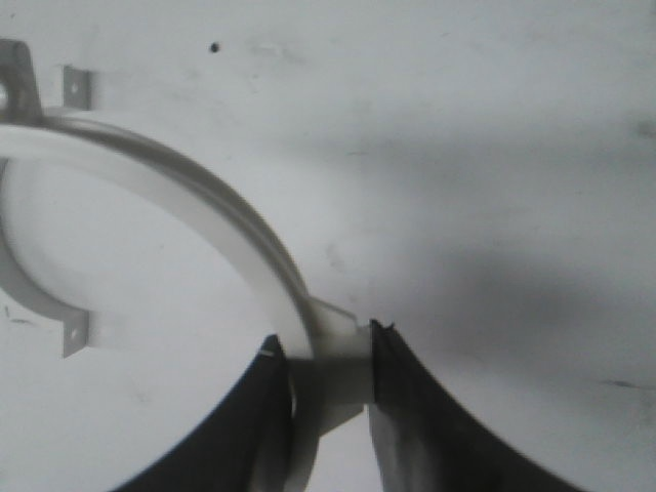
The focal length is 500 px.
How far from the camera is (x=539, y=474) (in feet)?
0.204

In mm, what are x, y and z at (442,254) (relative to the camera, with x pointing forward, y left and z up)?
(252, -59, -10)

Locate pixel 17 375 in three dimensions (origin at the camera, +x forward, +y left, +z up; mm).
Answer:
(292, 176, -81)

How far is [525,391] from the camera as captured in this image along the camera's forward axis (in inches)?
9.93

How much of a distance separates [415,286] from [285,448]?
0.606 ft

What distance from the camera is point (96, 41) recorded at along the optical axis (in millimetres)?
266

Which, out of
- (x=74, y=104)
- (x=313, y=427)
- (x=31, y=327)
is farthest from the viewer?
(x=31, y=327)

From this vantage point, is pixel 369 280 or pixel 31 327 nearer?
pixel 369 280

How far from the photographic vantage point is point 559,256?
9.61 inches

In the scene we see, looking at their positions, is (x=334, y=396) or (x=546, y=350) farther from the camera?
(x=546, y=350)

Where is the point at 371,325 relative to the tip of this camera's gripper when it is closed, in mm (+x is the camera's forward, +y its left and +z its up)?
(1, -8, 11)

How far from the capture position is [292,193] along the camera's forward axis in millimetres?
260

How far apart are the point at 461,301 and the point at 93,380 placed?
0.677 feet

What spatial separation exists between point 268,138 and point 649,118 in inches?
7.07

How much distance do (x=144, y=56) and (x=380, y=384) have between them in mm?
235

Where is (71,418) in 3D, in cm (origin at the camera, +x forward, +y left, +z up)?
(29.0, 14.4, -10.5)

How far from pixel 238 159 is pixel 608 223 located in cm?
18.3

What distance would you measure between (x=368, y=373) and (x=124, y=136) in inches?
2.69

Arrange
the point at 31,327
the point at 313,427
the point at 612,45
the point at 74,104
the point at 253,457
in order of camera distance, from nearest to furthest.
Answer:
1. the point at 253,457
2. the point at 313,427
3. the point at 612,45
4. the point at 74,104
5. the point at 31,327

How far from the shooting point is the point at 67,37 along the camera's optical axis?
10.57 inches

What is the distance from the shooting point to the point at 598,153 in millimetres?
237

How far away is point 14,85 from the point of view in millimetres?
99

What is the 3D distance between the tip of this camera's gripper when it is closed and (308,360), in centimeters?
1.5

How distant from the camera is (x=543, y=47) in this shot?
23.7 cm

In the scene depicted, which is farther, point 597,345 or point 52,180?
point 52,180

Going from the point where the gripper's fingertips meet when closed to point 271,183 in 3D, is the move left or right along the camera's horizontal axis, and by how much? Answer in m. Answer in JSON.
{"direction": "left", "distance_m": 0.031}

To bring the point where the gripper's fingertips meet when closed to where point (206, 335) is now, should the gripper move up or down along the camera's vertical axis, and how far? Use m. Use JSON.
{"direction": "down", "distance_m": 0.023}
